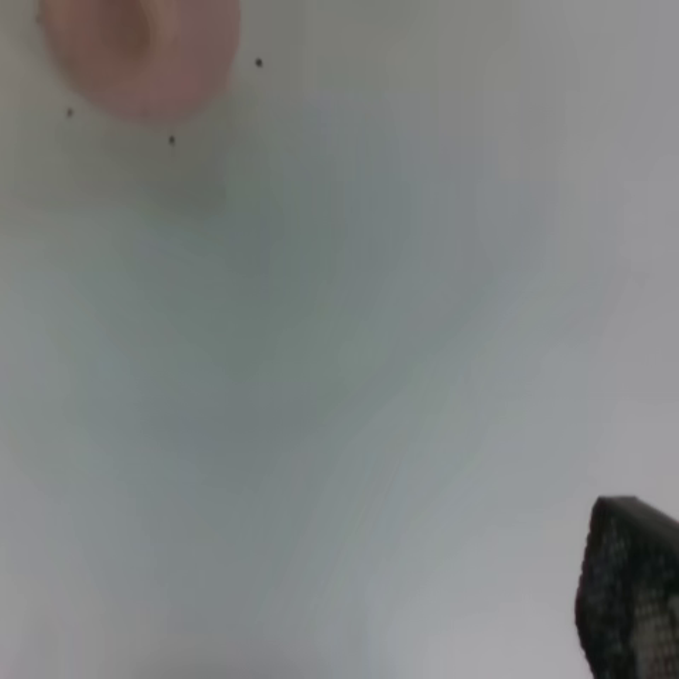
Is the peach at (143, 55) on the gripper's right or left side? left
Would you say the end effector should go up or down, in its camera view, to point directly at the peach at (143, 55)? up
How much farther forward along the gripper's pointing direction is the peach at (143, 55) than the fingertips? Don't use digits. eight inches
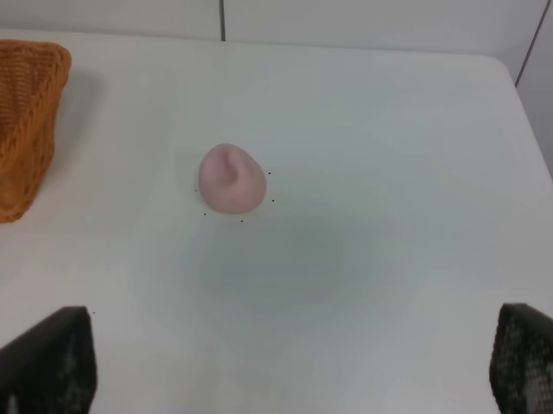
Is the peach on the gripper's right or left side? left
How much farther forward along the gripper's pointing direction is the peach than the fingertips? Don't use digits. fourteen inches
